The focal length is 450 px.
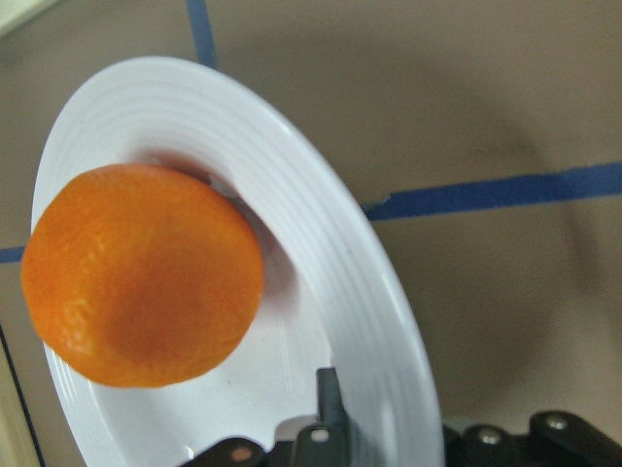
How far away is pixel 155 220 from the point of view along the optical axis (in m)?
0.138

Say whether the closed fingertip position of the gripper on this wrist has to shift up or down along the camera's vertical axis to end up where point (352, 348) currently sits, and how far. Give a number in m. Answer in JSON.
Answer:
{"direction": "up", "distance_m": 0.028}

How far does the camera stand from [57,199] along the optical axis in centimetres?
14.6

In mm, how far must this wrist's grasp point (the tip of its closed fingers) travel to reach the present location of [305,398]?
36

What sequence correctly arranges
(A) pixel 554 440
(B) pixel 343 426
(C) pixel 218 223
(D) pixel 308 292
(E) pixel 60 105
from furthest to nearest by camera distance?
(E) pixel 60 105 → (D) pixel 308 292 → (C) pixel 218 223 → (B) pixel 343 426 → (A) pixel 554 440

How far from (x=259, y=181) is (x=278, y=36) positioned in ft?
0.254

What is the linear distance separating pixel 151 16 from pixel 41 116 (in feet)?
0.323

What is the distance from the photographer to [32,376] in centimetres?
32.1

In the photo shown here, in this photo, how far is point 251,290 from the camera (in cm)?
15.0

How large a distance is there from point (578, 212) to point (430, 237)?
0.048 meters

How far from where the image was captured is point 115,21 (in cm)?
21.0

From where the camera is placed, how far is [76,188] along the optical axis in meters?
0.146

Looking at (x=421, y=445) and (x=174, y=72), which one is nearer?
(x=421, y=445)

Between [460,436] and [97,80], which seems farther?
[97,80]

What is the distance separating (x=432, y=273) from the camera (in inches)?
6.61

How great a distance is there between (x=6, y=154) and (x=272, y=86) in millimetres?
192

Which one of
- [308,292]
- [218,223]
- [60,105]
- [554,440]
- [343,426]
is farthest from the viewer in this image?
[60,105]

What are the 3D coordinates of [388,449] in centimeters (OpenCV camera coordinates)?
(1.8, 5.3, 11.0)

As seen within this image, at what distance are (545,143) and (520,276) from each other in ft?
0.148

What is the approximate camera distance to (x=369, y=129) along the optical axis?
168mm

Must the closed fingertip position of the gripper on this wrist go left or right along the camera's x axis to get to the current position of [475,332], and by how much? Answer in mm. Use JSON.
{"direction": "right", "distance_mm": 48}

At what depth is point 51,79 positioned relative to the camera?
0.238m

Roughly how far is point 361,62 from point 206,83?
0.200 feet

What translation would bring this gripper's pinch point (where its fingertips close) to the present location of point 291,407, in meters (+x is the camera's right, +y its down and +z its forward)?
(-0.021, 0.018, 0.038)

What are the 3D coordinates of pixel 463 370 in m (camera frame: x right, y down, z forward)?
(0.057, 0.052, 0.171)

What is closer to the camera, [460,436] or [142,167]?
[460,436]

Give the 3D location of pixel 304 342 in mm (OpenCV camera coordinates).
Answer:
(-3, 45, 186)
